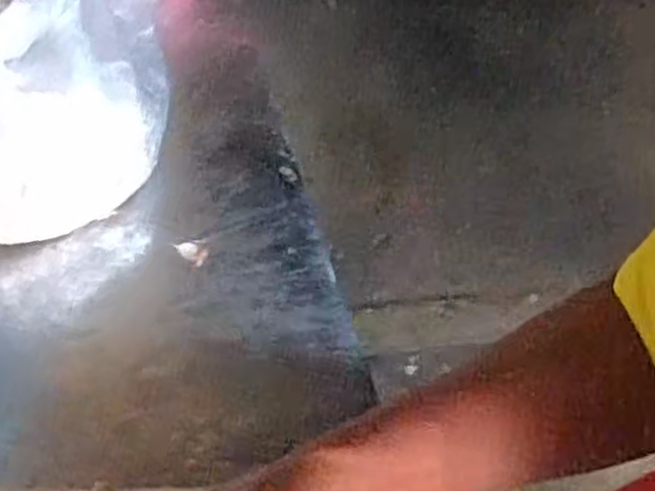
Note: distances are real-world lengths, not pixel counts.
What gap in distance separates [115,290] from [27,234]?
101mm

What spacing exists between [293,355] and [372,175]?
0.159 meters

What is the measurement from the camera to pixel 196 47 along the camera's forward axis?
36.86 inches

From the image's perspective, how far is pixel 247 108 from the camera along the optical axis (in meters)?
0.868

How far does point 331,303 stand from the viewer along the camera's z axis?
669 mm

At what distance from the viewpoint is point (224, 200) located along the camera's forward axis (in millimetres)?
761

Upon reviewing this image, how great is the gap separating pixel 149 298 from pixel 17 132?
7.38 inches

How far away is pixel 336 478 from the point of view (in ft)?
1.286

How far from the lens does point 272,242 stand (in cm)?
72.6

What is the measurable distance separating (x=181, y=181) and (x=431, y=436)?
1.461 ft

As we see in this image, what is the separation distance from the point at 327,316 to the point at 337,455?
0.885 feet

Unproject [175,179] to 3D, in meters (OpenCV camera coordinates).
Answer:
(-0.154, -0.067, 0.765)

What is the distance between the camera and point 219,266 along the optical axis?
27.27 inches

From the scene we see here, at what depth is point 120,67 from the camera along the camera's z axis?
2.325ft

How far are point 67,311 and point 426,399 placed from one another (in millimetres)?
356

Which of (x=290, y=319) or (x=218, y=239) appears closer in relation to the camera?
(x=290, y=319)

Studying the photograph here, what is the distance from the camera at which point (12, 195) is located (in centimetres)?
66.4

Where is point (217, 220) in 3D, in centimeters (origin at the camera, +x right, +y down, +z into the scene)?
(-10.8, -2.5, 74.0)

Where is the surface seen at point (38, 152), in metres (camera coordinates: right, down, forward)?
(-0.261, -0.084, 0.673)

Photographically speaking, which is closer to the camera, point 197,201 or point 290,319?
point 290,319

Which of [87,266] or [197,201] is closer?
[87,266]
